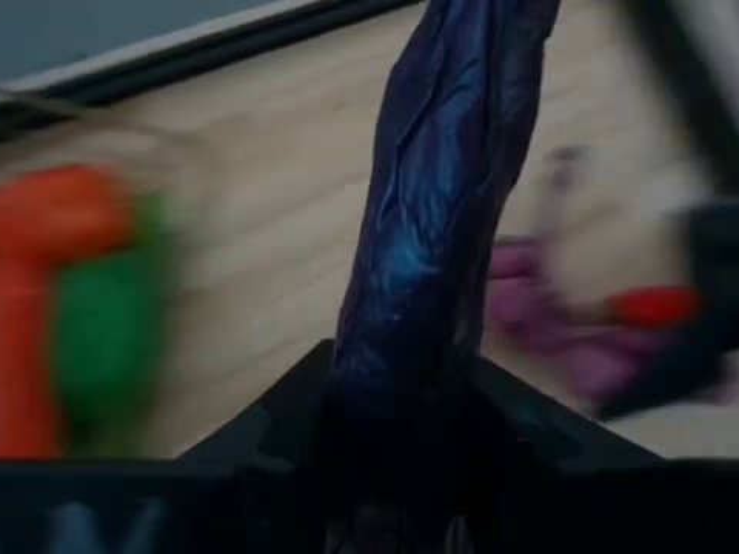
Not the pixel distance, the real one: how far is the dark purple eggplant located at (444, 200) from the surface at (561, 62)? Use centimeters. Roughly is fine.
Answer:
53cm.
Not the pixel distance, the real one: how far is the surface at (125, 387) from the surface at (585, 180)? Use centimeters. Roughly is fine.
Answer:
45cm.
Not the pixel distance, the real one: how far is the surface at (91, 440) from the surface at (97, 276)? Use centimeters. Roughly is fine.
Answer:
9cm.
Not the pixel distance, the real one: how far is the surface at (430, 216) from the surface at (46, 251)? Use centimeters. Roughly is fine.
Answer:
24cm.
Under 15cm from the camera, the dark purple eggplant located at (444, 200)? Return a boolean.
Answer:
True
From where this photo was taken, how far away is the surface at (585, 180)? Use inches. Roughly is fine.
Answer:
20in.
